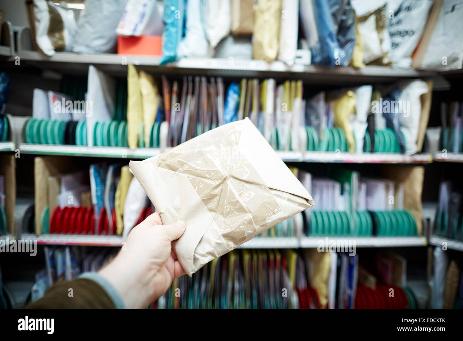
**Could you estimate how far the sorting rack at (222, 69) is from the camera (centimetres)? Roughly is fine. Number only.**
68

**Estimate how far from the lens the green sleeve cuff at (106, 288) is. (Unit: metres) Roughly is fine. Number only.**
0.41

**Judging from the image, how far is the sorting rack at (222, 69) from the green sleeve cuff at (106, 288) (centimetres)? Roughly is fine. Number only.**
56

